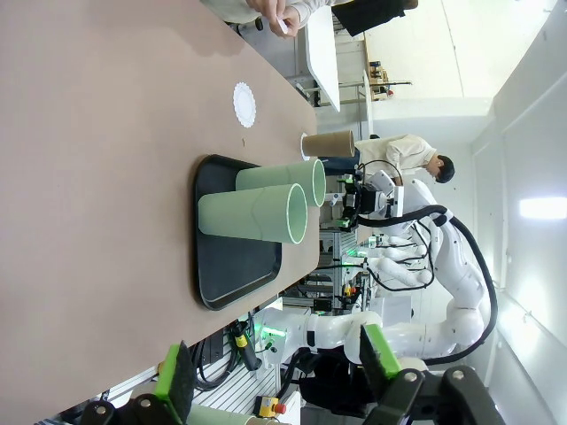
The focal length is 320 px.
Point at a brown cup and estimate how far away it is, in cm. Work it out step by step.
Position in the image: (329, 142)
Edge pixels: (301, 143), (353, 143)
Size in the image = 353 - 301 = 52 px
Real size ≈ 16.6 cm
Depth = focal length · real size / size in the image = 320 · 16.6 / 52 = 102.2 cm
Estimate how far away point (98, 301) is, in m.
0.318
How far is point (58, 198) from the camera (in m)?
0.269
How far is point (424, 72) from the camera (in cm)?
313.7
